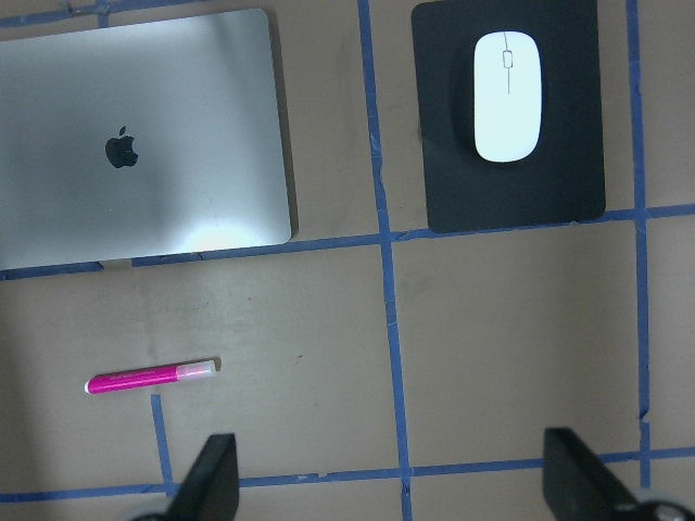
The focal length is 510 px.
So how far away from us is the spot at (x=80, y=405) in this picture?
524 millimeters
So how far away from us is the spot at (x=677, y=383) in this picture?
489 millimeters
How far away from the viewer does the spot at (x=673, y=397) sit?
491 millimeters
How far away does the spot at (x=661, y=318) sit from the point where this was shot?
482 millimeters
